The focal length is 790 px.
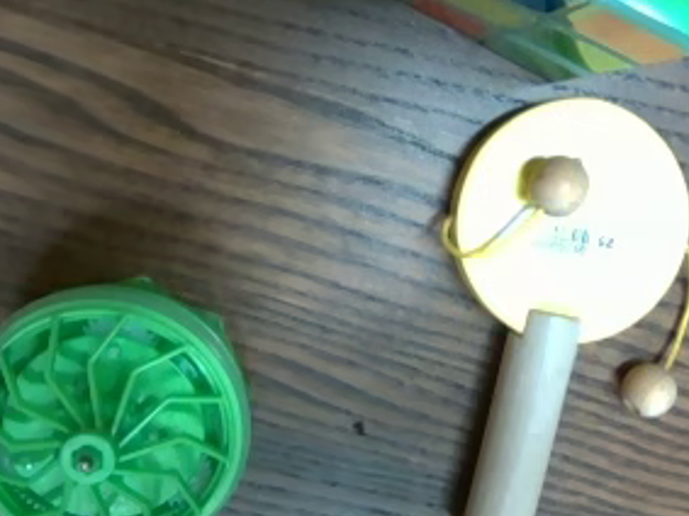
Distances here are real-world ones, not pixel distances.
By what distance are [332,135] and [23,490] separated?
89 mm

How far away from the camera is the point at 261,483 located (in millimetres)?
173

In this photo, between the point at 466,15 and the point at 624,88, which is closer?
the point at 466,15

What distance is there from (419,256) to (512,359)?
0.095 feet

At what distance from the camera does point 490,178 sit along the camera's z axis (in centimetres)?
15.6

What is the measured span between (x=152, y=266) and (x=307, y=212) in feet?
0.109

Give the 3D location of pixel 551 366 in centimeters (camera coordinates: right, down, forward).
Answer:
(4.3, 2.2, 15.9)

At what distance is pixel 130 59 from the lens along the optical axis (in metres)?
0.159

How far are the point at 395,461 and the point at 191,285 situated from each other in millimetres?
59

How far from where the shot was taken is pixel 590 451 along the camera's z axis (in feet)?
0.583

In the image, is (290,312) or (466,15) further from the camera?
(290,312)

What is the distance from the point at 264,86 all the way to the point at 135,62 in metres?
0.024

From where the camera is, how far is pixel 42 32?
157 millimetres

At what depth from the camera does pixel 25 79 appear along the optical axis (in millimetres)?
158

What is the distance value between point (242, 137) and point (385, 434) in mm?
70

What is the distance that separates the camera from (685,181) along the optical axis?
169 mm

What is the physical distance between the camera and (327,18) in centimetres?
15.9

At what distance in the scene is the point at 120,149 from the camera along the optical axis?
6.34 inches

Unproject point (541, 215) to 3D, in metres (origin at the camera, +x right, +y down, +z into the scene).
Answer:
(0.040, -0.008, 0.157)

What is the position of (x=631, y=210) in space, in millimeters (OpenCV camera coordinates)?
(59, -10, 158)

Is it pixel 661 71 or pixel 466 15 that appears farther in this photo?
pixel 661 71
